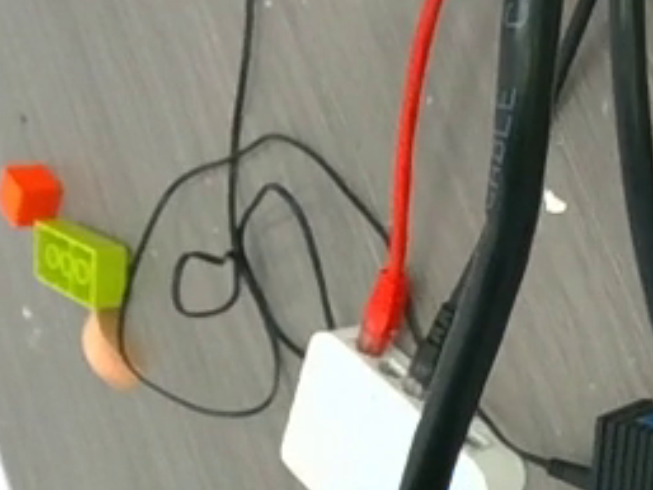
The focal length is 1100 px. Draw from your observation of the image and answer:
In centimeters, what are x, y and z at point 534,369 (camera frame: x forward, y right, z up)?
(38.1, 7.4, -4.4)

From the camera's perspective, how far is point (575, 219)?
14.24 inches

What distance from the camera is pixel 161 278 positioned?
565 mm

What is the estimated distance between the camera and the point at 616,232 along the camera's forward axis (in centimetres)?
35.0

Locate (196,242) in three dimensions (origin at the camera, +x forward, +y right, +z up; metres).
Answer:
(0.537, -0.061, 0.000)

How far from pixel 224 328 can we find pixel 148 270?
0.070 m

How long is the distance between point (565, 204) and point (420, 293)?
0.258 feet

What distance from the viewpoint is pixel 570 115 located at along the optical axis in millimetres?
360

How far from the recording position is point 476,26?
38.8 centimetres

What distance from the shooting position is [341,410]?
426 mm

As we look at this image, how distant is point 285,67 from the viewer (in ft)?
1.552

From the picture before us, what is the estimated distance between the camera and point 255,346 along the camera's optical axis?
1.667ft

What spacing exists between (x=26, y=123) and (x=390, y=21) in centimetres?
30.7

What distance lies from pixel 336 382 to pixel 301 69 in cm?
13.1

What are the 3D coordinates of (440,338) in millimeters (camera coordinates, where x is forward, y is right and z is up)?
(412, 44, -36)

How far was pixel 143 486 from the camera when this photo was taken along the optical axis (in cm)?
60.3
